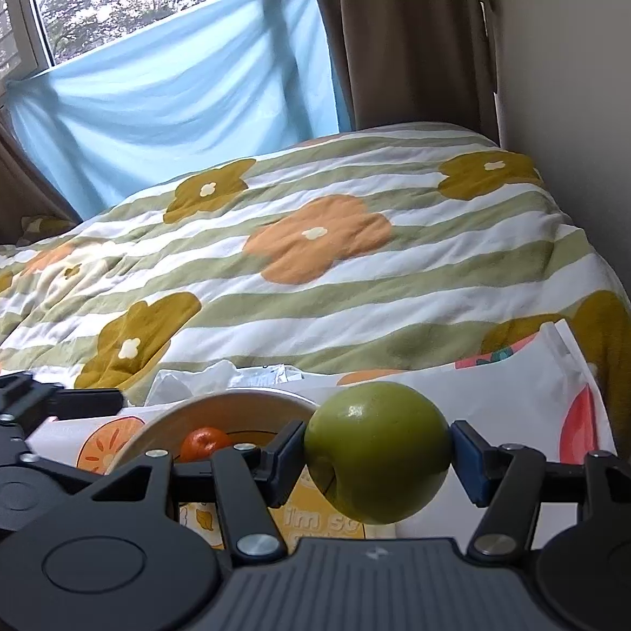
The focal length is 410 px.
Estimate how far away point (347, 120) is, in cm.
127.2
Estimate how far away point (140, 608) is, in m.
0.04
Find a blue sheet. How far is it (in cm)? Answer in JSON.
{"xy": [221, 81], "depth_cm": 113.9}
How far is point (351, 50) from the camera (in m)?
1.01
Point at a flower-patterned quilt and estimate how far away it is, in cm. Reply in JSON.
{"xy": [422, 245], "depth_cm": 68.1}
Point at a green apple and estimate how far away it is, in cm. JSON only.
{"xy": [377, 443], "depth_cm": 11.5}
